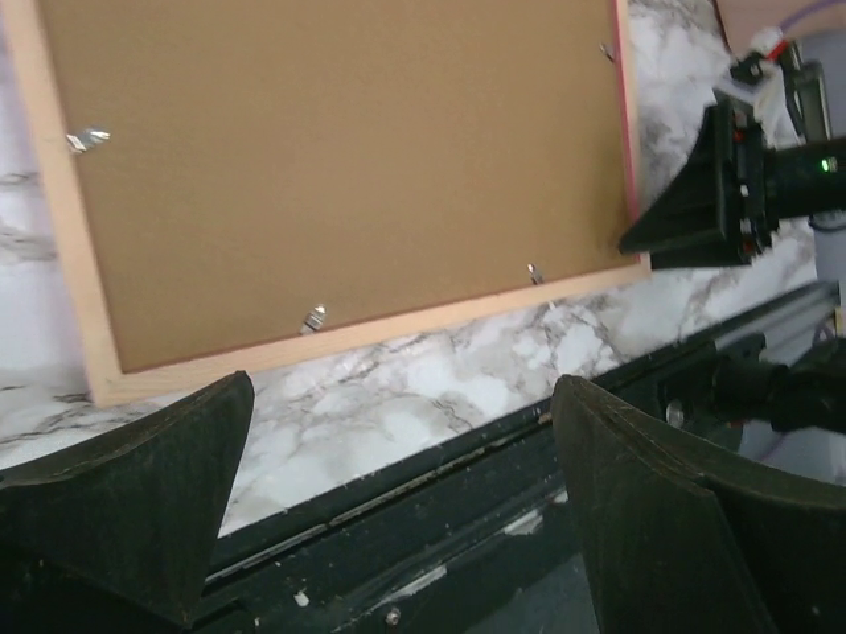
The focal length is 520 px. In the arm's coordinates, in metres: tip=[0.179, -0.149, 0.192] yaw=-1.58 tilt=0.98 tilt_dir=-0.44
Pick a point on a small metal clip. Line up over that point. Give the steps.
Small metal clip: at (81, 141)
Going straight down, the gripper lands at: (252, 351)
Error right in the picture ≈ -0.082 m
Error up in the picture ≈ 0.108 m
Picture right, in the arm's axes = (cos(yaw), sin(yaw)) = (cos(-1.58), sin(-1.58)) = (-0.009, -1.000)
Picture up, in the arm's axes = (-sin(yaw), cos(yaw)) = (1.000, -0.009)
Move = error right * picture right + error up * picture up = -0.082 * (-0.009, -1.000) + 0.108 * (1.000, -0.009) = (0.109, 0.081) m
Goal = tip + move = (0.179, -0.149) + (0.109, 0.081) = (0.288, -0.068) m
Length of the move = sqrt(0.109^2 + 0.081^2) = 0.136 m
Already lined up (within 0.02 m)? 0.136 >= 0.02, so no
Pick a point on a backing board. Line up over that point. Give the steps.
Backing board: at (372, 159)
Going straight down, the gripper lands at: (252, 351)
Error right in the picture ≈ 0.078 m
Error up in the picture ≈ 0.123 m
Picture right, in the arm's axes = (cos(yaw), sin(yaw)) = (cos(-1.58), sin(-1.58)) = (-0.009, -1.000)
Picture up, in the arm's axes = (-sin(yaw), cos(yaw)) = (1.000, -0.009)
Move = error right * picture right + error up * picture up = 0.078 * (-0.009, -1.000) + 0.123 * (1.000, -0.009) = (0.122, -0.079) m
Goal = tip + move = (0.179, -0.149) + (0.122, -0.079) = (0.301, -0.228) m
Length of the move = sqrt(0.122^2 + (-0.079)^2) = 0.145 m
Already lined up (within 0.02 m)? 0.145 >= 0.02, so no
